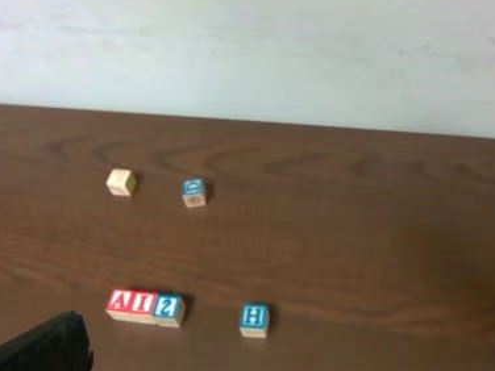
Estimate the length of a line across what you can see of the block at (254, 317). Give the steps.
Real size ≈ 3.8 cm
Edge pixels: (254, 304), (254, 337)
Size in the image = 337 − 304 = 33 px
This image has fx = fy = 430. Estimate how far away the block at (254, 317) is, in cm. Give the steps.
Distance from the camera = focal length × real size ÷ size in the image = 430 × 3.8 ÷ 33 = 49.5 cm
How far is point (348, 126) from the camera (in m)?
0.764
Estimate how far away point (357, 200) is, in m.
0.648
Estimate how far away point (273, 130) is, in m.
0.749
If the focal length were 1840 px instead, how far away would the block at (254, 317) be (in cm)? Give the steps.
Distance from the camera = focal length × real size ÷ size in the image = 1840 × 3.8 ÷ 33 = 211.9 cm
